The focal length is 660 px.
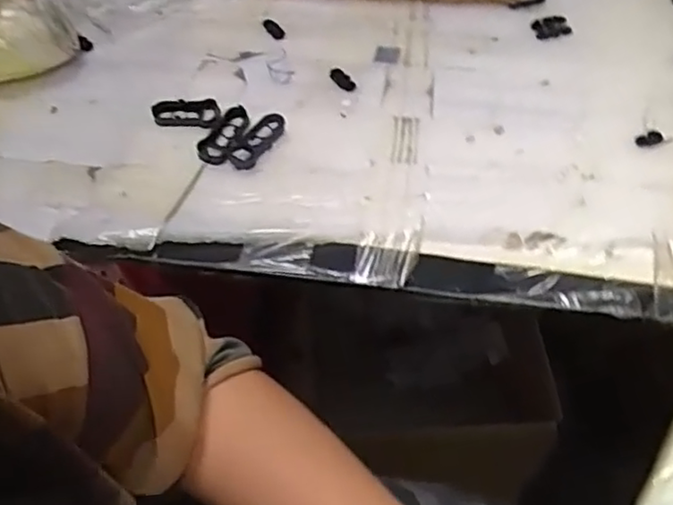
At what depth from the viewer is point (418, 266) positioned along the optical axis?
1.403 feet

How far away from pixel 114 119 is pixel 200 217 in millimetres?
132

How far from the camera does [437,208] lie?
44.5 centimetres

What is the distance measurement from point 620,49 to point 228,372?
1.329 ft

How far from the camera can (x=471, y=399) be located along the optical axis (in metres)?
1.16

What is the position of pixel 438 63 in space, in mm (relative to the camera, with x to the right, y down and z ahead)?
(82, -152, 533)

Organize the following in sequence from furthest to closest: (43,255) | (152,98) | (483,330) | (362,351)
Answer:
(362,351)
(483,330)
(152,98)
(43,255)

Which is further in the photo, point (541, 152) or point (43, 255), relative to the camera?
point (541, 152)

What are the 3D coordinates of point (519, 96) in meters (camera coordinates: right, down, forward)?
(0.137, -0.117, 0.498)

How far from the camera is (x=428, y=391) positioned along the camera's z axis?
1.20 metres

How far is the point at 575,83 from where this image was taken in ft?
1.67

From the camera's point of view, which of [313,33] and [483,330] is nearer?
[313,33]

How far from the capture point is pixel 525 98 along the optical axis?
1.627 ft

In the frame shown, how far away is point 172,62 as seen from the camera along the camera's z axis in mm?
542

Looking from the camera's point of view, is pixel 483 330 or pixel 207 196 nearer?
pixel 207 196

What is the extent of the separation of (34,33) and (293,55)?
20.1cm

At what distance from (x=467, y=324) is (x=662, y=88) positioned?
0.69m

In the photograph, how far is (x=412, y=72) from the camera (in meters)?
0.53

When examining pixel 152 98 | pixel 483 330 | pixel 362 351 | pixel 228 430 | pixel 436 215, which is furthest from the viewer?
pixel 362 351

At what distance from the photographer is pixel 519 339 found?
1110 mm

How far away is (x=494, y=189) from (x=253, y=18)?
275mm

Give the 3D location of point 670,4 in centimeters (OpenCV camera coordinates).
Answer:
(28.7, -21.4, 57.0)

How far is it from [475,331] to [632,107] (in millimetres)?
697
